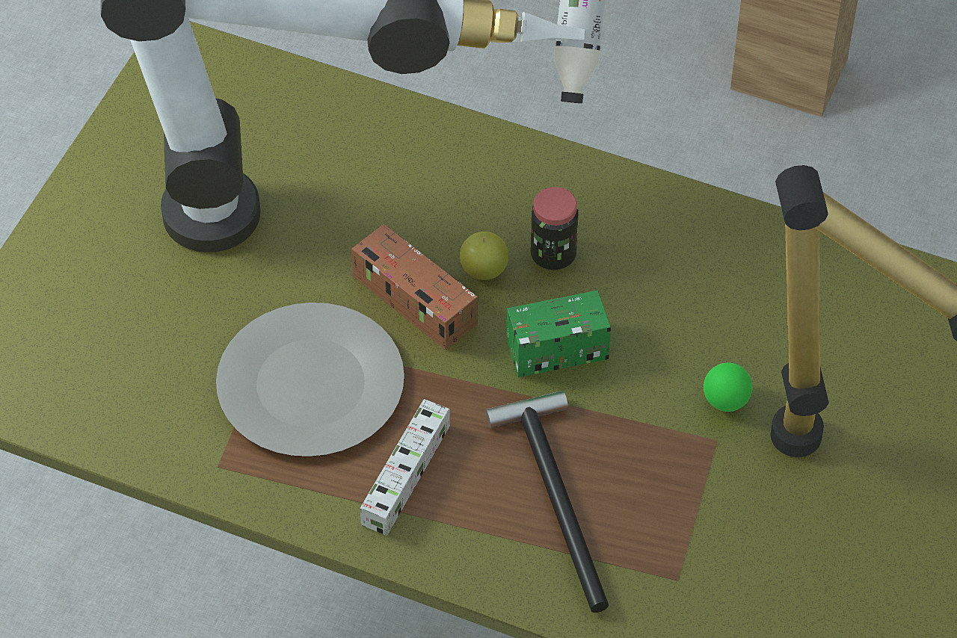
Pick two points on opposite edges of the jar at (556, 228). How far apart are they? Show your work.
Real size ≈ 6.5 cm
Opposite edges: (531, 227), (577, 229)
Size in pixels = √((577 − 531)² + (229 − 227)²) = 46 px
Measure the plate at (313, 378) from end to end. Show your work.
Real size ≈ 25.7 cm
Opposite edges: (217, 388), (403, 370)
Size in pixels = √((403 − 217)² + (388 − 370)²) = 187 px
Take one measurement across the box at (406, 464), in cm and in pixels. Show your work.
Real size ≈ 19.9 cm
Opposite edges: (369, 528), (440, 406)
Size in pixels = √((440 − 369)² + (528 − 406)²) = 141 px
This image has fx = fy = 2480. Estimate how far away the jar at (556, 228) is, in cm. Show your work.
Distance from the camera = focal length × real size / size in pixels = 2480 × 6.5 / 46 = 350.4 cm
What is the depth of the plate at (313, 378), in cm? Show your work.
Distance from the camera = focal length × real size / size in pixels = 2480 × 25.7 / 187 = 340.8 cm
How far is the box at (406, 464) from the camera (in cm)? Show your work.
Distance from the camera = focal length × real size / size in pixels = 2480 × 19.9 / 141 = 350.0 cm
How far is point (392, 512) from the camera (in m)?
3.26
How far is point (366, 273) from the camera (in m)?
3.50
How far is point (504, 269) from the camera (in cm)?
351.4
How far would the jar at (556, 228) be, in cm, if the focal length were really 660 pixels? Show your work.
Distance from the camera = focal length × real size / size in pixels = 660 × 6.5 / 46 = 93.3 cm
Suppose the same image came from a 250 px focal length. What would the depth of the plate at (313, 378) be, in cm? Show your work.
Distance from the camera = focal length × real size / size in pixels = 250 × 25.7 / 187 = 34.4 cm
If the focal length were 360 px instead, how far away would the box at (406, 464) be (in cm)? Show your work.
Distance from the camera = focal length × real size / size in pixels = 360 × 19.9 / 141 = 50.8 cm
